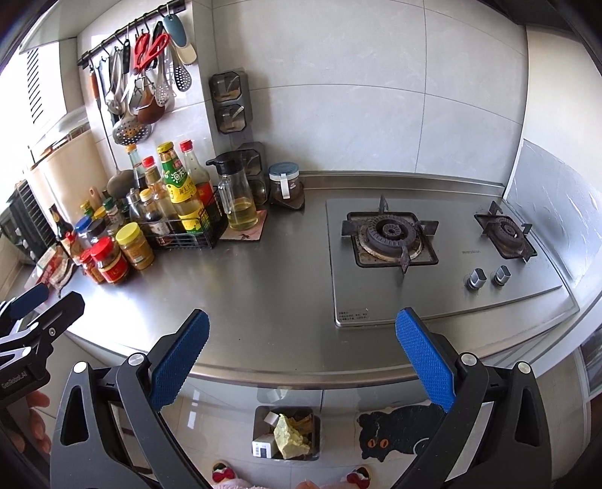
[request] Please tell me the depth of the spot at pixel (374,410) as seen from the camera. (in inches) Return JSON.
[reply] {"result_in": 33.5}
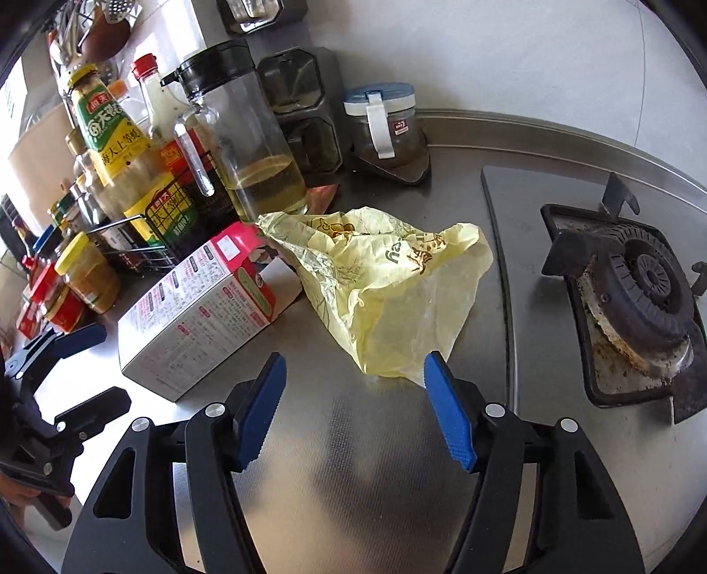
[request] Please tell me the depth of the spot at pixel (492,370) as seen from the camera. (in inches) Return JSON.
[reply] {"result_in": 5.7}
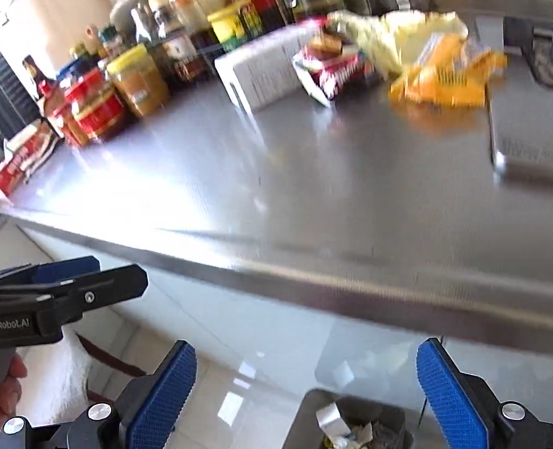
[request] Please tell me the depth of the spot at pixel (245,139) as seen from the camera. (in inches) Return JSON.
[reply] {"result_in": 12.0}
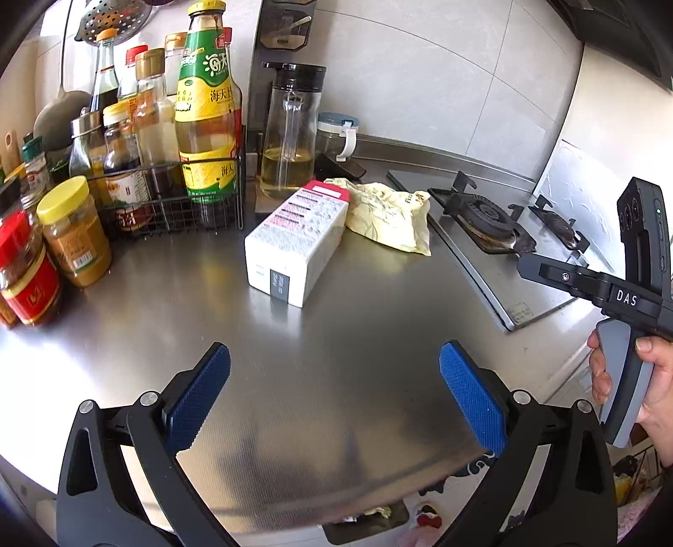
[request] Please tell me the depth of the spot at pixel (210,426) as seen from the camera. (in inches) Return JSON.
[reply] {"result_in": 5.7}
